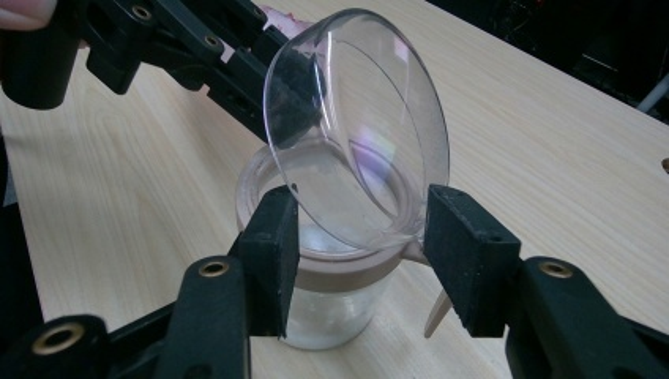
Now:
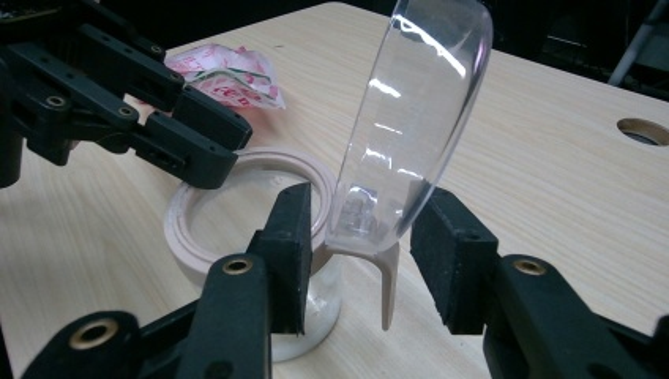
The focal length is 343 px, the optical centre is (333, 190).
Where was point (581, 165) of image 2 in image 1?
[622, 199]
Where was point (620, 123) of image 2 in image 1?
[664, 162]
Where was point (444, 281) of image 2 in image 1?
on the gripper
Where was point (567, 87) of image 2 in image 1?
[614, 115]
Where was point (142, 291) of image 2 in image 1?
[176, 254]
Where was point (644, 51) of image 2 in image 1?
out of view
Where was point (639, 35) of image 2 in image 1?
out of view
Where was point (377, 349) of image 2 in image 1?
[409, 353]
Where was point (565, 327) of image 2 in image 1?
on the gripper
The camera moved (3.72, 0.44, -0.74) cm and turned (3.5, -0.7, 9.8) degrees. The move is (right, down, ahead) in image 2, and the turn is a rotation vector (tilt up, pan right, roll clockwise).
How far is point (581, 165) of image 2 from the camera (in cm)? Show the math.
In image 1: (622, 199)
Lens distortion: small
Corrected for the turn = (622, 199) rotated by (-3.5, 0.7, -9.8) degrees = (628, 170)
Disparity in x = 628 − 581 = 47 px
Pixels from centre = 628 − 333 = 295 px
Depth = (focal length × move right − pixels from centre × move ahead) ÷ disparity = (343 × 3.72 − 295 × (-0.74)) ÷ 47 = (1275.96 − (-218.3)) ÷ 47 = 1494.26 ÷ 47 = 31.8 cm
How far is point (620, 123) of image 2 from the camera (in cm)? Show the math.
In image 1: (664, 162)
Lens distortion: small
Corrected for the turn = (664, 162) rotated by (-3.5, 0.7, -9.8) degrees = (662, 126)
Disparity in x = 662 − 620 = 42 px
Pixels from centre = 662 − 333 = 329 px
Depth = (focal length × move right − pixels from centre × move ahead) ÷ disparity = (343 × 3.72 − 329 × (-0.74)) ÷ 42 = (1275.96 − (-243.46)) ÷ 42 = 1519.42 ÷ 42 = 36.2 cm
